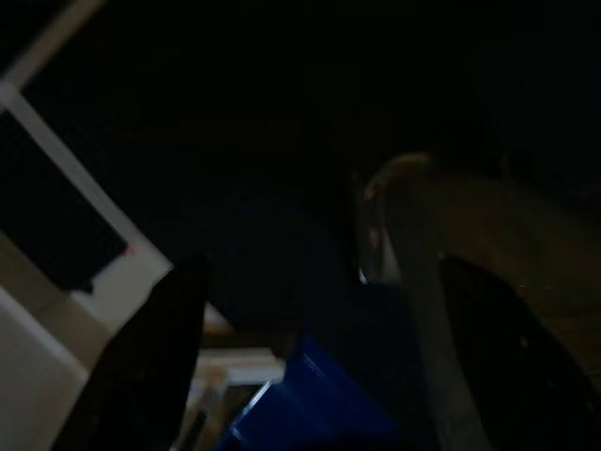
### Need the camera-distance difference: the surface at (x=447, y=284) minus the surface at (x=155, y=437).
0.029 meters

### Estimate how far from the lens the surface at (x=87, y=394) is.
0.065 meters

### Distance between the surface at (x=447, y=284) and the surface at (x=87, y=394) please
0.083 meters

